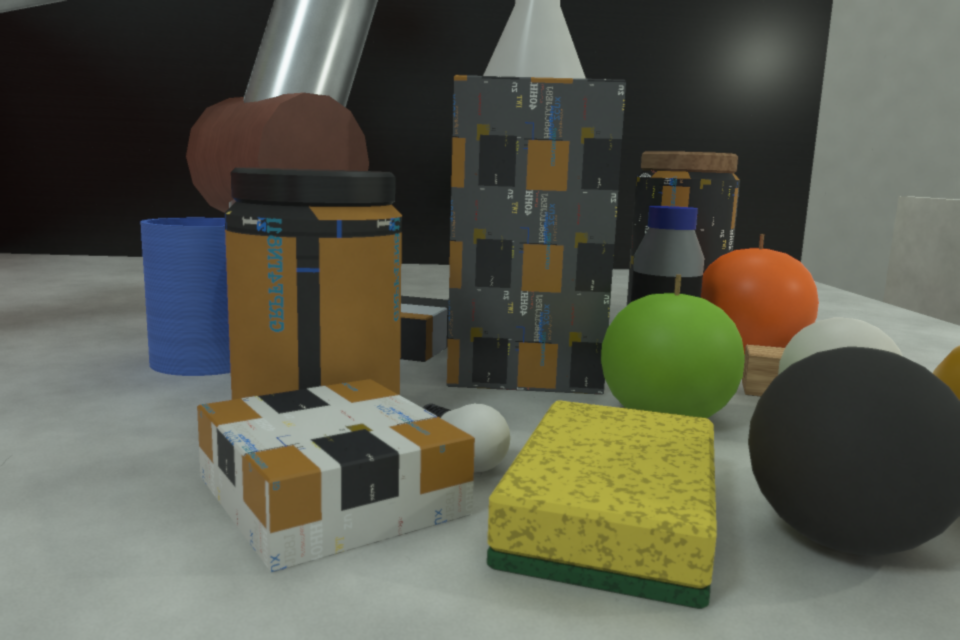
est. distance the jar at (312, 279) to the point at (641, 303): 0.16 meters.
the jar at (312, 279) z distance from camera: 0.31 meters.
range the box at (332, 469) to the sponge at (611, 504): 0.09 meters.
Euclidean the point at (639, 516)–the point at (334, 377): 0.16 meters.
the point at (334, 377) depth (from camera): 0.32 meters.
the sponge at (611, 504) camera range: 0.22 meters.
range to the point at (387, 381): 0.34 meters.
